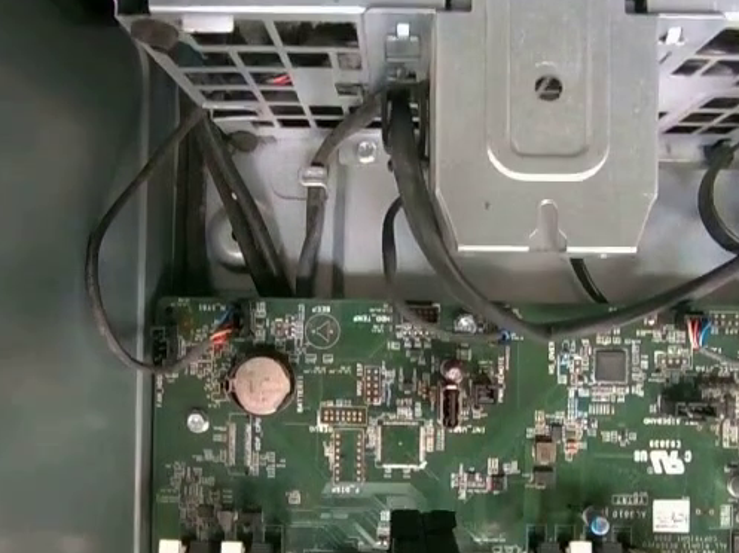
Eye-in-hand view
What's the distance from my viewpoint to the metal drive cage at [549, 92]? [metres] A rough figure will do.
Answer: 0.13m
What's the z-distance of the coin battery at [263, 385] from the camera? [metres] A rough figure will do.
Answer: 0.20m
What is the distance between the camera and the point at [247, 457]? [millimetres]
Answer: 208mm
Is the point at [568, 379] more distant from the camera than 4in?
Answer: yes
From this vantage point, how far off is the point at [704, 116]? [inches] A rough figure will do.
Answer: 8in
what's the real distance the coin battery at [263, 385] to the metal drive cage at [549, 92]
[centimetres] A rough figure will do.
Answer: 13cm
